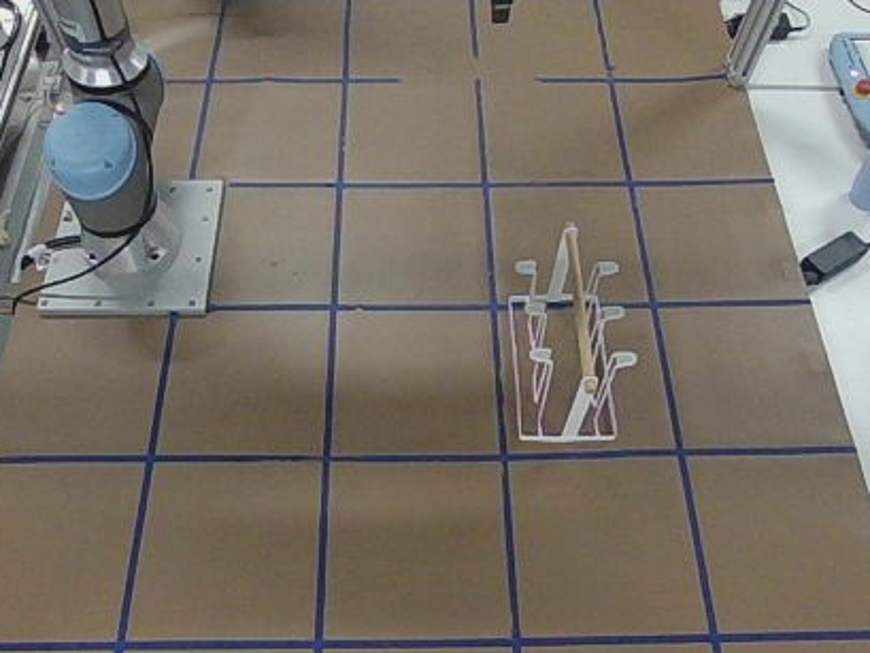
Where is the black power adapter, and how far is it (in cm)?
(815, 264), 127.4 cm
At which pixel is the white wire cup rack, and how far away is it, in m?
(569, 379), 1.118 m
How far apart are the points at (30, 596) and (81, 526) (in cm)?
10.0
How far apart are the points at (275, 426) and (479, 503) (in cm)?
30.0
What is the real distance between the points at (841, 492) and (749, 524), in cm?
13.6
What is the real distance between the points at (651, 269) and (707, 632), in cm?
53.6
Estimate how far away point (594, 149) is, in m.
1.330
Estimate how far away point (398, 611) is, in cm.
96.3
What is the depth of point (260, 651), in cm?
93.9
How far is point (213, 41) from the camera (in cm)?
147.1
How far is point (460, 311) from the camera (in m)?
1.176
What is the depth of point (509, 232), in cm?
124.7
